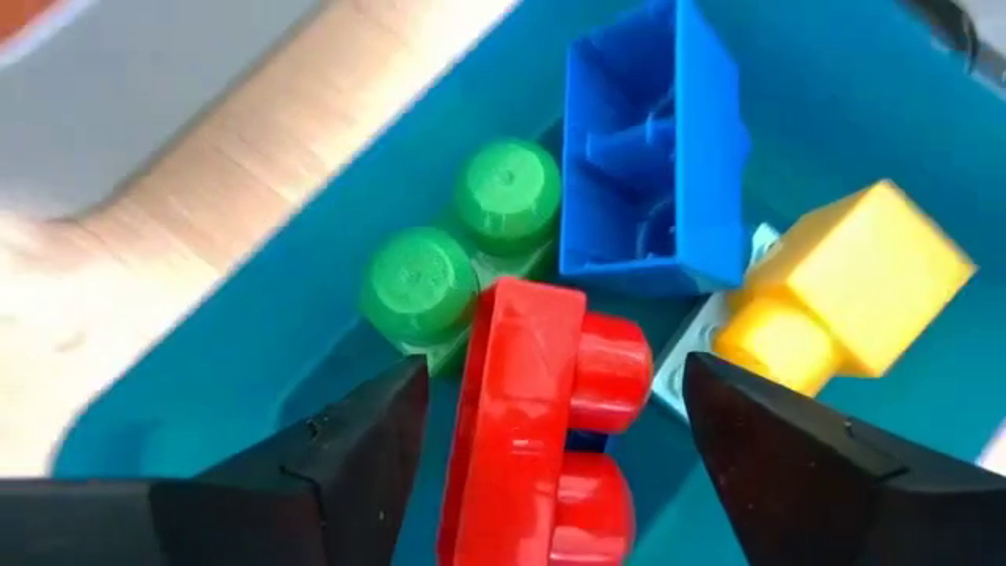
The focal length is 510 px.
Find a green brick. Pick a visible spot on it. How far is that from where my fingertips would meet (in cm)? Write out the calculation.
Where the fingertips would meet: at (552, 374), depth ≈ 10.9 cm
Green brick: at (456, 258), depth ≈ 12.0 cm
Forward = object depth − fingertip depth = 12.0 − 10.9 = 1.1 cm
Right of the fingertips ≈ -2.2 cm
Down from the fingertips ≈ -2.5 cm
Total distance = √(forward² + right² + down²) = √(1.1² + (-2.2)² + (-2.5)²) = 3.5 cm
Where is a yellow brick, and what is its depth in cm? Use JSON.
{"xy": [840, 291], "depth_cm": 11.4}
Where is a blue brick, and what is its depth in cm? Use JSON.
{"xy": [645, 158], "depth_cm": 12.3}
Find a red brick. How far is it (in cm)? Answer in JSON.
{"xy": [541, 411], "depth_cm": 10.3}
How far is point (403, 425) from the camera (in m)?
0.09
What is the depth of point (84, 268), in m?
0.15
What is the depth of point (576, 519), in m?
0.10
